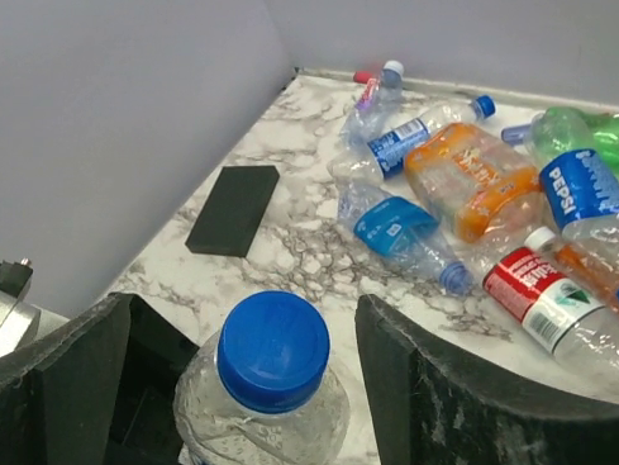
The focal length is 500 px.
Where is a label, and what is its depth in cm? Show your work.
Location: (547, 302)
Edge pixels: (504, 257), (572, 325)
Apparent span = √((572 - 504)² + (325 - 257)²) = 96 px
True span ≈ 8.7 cm
Distance from the camera = focal length · true span / apparent span = 500 · 8.7 / 96 = 45.3 cm
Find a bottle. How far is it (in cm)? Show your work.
Location: (370, 162)
Edge pixels: (337, 179), (493, 103)
Apparent span = √((493 - 337)² + (179 - 103)²) = 174 px
True span ≈ 22.8 cm
Distance from the camera = focal length · true span / apparent span = 500 · 22.8 / 174 = 65.5 cm
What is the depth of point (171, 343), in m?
0.259
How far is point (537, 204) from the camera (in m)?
0.527
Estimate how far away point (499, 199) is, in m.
0.530
